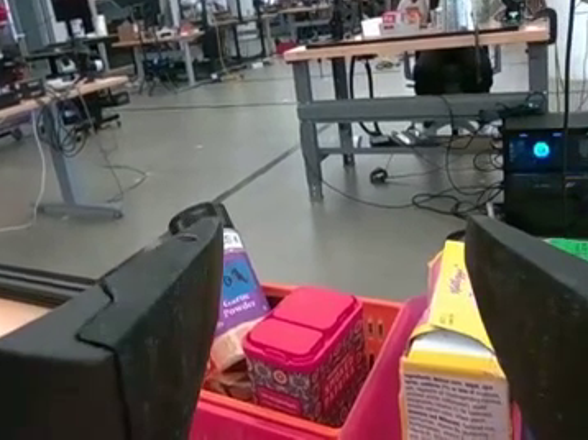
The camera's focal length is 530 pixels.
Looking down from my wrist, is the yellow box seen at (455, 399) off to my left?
No
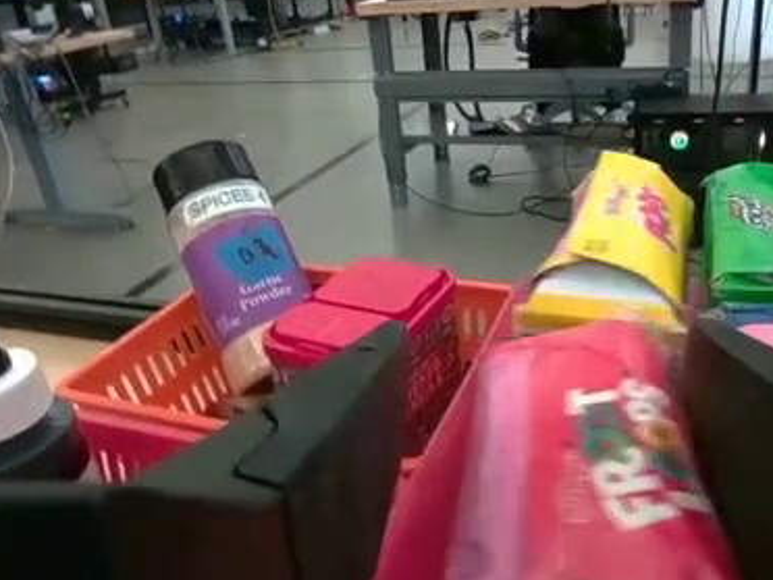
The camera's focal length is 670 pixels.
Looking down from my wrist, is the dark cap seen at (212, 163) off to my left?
Yes
